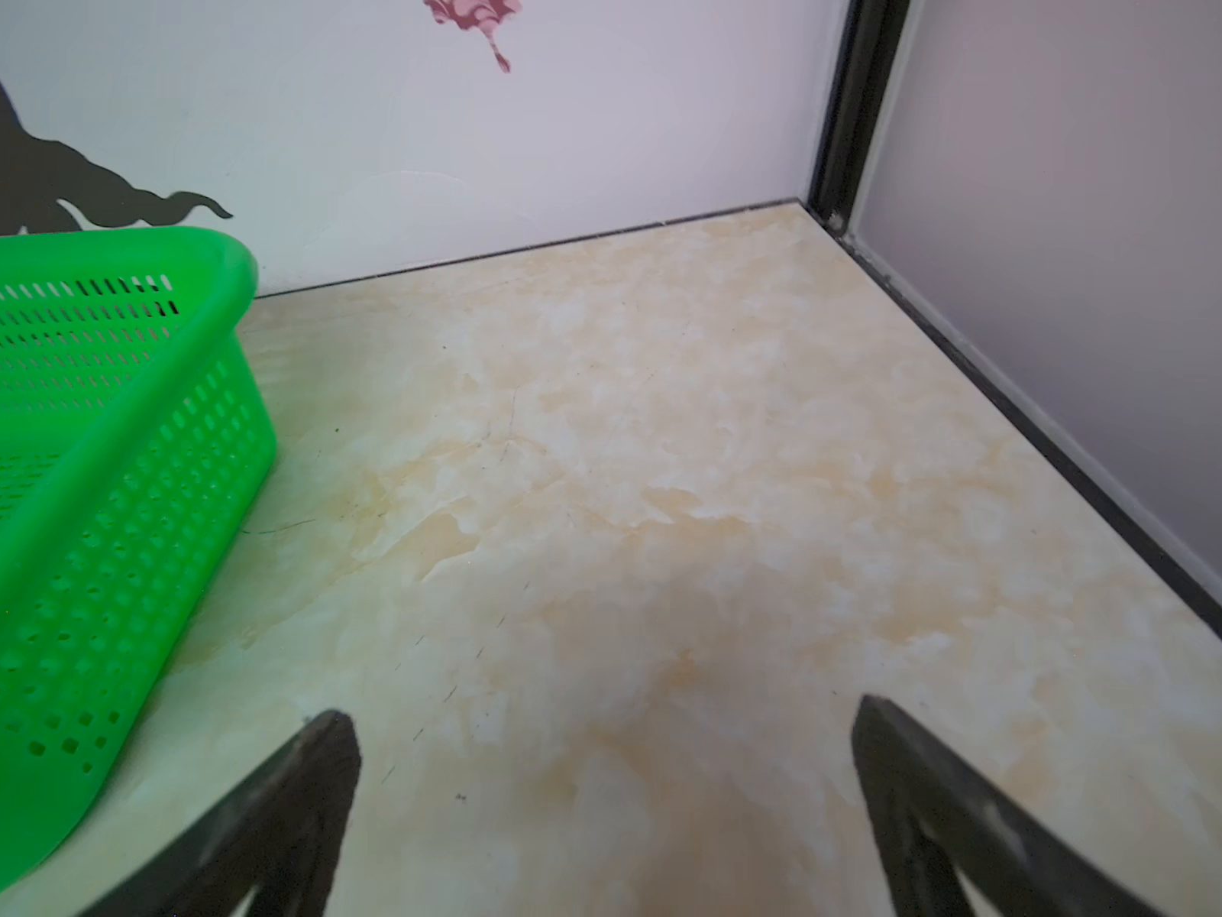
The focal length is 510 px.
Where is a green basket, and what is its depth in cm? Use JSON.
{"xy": [79, 453], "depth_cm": 15.8}
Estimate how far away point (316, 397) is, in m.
0.309
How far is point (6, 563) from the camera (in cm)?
13.5
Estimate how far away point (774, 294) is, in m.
0.343
